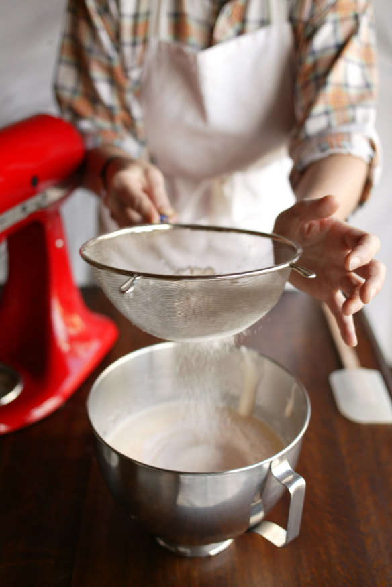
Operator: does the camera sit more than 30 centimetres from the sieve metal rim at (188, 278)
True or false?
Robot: True.
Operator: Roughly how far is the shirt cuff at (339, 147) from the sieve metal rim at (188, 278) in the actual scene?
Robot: 39 centimetres.
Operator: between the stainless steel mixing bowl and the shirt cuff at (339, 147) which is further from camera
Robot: The shirt cuff.
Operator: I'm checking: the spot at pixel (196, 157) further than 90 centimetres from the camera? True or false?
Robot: True.
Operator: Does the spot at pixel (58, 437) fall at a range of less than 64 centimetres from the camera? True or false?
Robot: False.
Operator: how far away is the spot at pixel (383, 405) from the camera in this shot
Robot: 86 centimetres.
